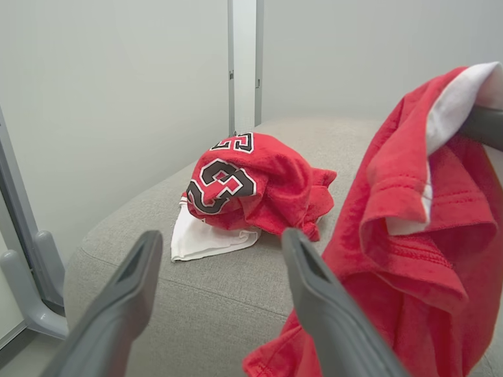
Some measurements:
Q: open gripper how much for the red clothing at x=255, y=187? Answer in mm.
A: Approximately 103 mm
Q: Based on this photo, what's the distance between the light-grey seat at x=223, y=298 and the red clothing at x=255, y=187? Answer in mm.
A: Approximately 124 mm
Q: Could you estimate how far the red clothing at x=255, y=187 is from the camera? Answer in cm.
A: Approximately 33.5 cm
